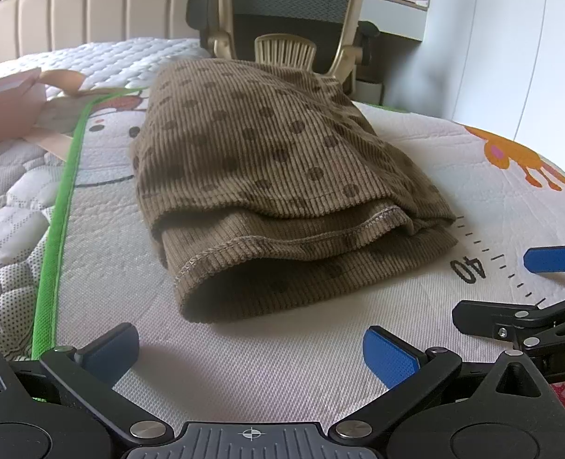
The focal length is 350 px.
the point at <156, 270> camera depth (cm) ... 18
the point at <363, 82> camera depth (cm) ... 185
the point at <205, 184> camera depth (cm) ... 19
the printed mat at <250, 356> camera depth (cm) ... 14
the point at <427, 89> camera depth (cm) ... 142
the point at <506, 272> camera depth (cm) ... 22
